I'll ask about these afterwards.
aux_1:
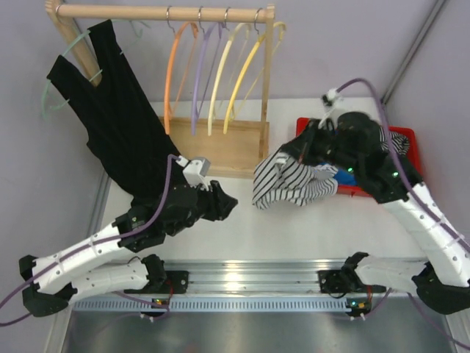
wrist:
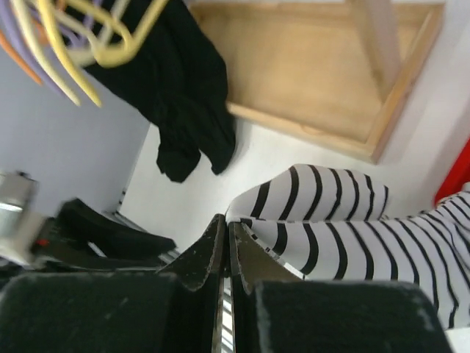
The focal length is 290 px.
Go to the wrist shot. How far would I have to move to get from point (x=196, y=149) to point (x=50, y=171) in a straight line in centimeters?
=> 37.9
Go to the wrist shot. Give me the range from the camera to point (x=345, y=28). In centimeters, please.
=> 51.6
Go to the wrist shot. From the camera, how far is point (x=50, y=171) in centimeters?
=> 71.5
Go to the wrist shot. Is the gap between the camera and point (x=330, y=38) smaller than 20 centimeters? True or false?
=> False.
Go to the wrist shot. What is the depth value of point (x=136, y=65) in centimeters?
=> 59.6
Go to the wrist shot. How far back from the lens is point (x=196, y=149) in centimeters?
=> 66.5
